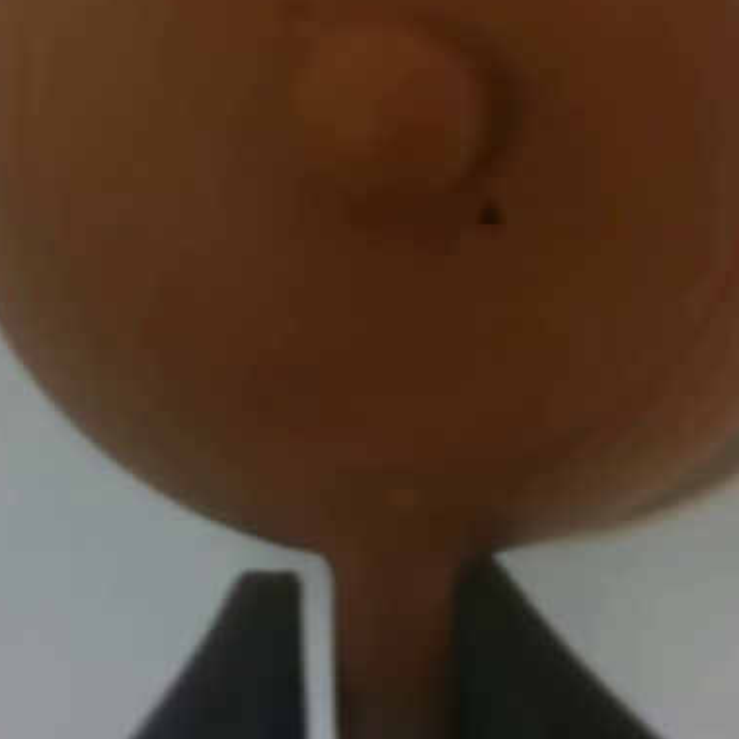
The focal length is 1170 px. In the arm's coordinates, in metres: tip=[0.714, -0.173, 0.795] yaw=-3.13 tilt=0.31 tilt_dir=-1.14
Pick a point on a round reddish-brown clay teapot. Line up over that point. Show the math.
Round reddish-brown clay teapot: pixel (408, 192)
Spot straight below the gripper: (389, 509)
Offset right in the image: about 0.004 m
Offset up in the image: about 0.044 m
Image right, in the arm's axes = (cos(yaw), sin(yaw)) = (cos(-3.13), sin(-3.13)) = (-1.000, -0.012)
Image up, in the arm's axes = (-sin(yaw), cos(yaw)) = (0.012, -1.000)
Move = offset right * image right + offset up * image up = 0.004 * (-1.000, -0.012) + 0.044 * (0.012, -1.000) = (-0.003, -0.044) m
New position = tip + move = (0.714, -0.173) + (-0.003, -0.044) = (0.711, -0.217) m
Distance to move = sqrt((-0.003)^2 + (-0.044)^2) = 0.044 m
Lined up before moving (within 0.02 m)? 0.044 >= 0.02, so no
